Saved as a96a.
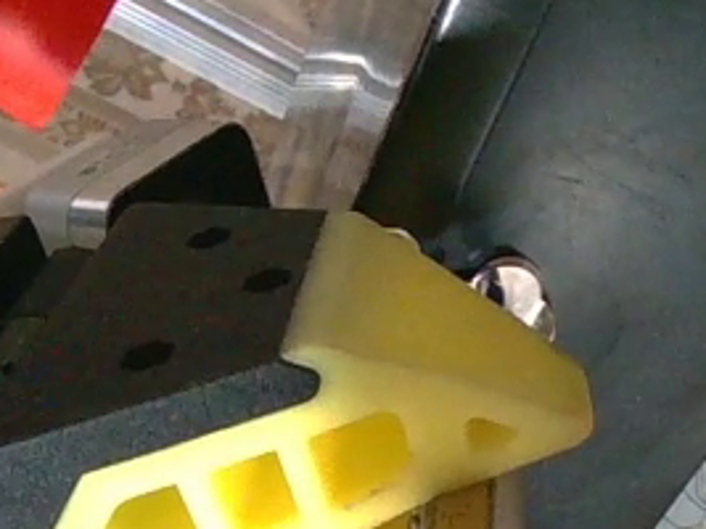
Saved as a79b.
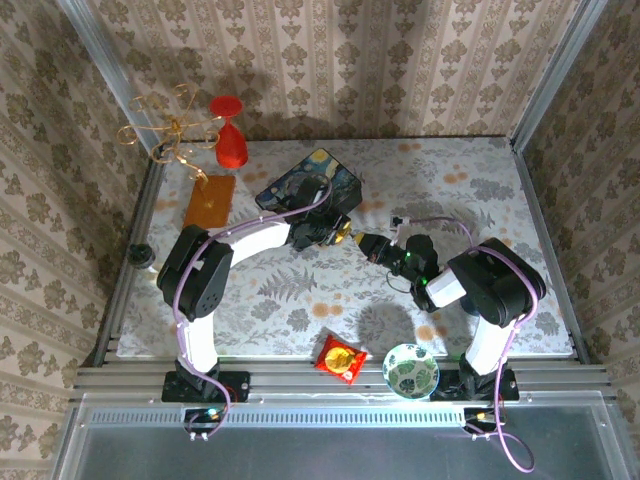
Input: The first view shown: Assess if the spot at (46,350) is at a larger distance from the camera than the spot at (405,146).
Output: No.
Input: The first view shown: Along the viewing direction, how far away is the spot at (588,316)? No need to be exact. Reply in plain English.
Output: Looks like 17 cm.
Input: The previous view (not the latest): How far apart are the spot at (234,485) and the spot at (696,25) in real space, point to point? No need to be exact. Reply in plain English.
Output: roughly 9 cm
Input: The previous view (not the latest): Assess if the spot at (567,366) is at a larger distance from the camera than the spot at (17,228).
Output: No.
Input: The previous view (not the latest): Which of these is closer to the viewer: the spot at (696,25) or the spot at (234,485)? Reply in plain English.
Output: That's the spot at (234,485).
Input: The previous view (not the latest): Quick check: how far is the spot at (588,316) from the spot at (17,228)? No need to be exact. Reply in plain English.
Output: They're about 9 cm apart.
